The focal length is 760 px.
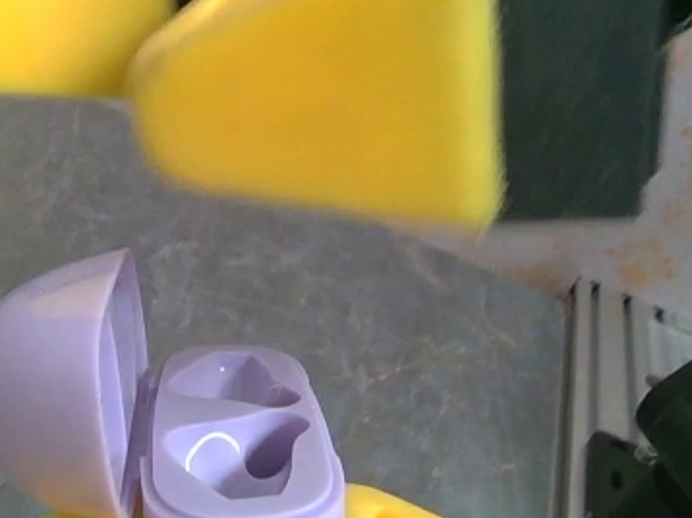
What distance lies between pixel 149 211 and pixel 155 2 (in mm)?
458

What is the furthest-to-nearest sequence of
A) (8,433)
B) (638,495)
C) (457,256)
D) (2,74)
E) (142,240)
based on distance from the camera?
(457,256), (142,240), (638,495), (2,74), (8,433)

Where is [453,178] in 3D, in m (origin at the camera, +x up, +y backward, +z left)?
(0.008, -0.081, -0.011)

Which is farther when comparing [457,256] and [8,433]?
[457,256]

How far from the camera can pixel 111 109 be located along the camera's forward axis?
722 millimetres

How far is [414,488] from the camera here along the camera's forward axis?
0.467 meters

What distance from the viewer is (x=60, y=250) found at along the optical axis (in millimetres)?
530

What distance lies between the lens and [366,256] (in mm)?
657

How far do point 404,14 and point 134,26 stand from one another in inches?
4.15

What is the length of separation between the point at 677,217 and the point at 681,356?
0.118 meters

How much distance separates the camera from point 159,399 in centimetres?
8.3

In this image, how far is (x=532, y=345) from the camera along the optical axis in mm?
629

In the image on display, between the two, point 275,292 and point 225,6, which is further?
point 275,292

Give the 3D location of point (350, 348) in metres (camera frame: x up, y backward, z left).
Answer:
(-0.064, -0.552, -0.002)

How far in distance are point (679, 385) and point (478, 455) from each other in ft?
0.467

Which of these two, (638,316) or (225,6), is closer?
(225,6)

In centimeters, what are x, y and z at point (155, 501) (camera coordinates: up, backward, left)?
(-2.2, -6.8, 1.7)

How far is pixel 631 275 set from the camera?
0.730m

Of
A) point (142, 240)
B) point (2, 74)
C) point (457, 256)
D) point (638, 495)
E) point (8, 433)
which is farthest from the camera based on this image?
point (457, 256)

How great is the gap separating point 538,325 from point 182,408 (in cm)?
60.1

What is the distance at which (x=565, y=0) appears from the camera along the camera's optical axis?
0.081 metres

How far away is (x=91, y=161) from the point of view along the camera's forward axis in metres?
0.636

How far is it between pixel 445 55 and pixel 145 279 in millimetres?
488
